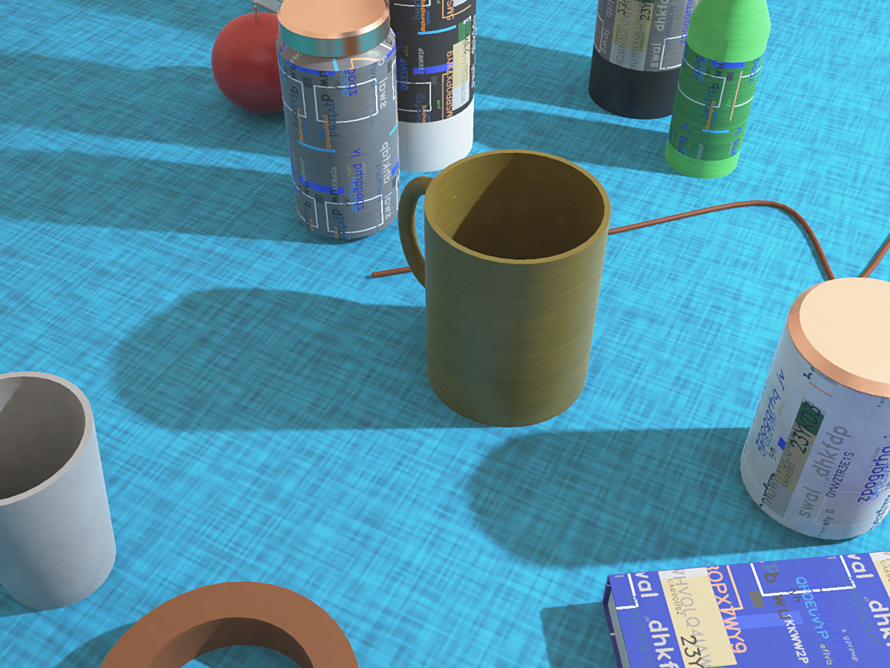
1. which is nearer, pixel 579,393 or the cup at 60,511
the cup at 60,511
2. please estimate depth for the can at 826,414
43.8 cm
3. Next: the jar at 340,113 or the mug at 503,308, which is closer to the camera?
the mug
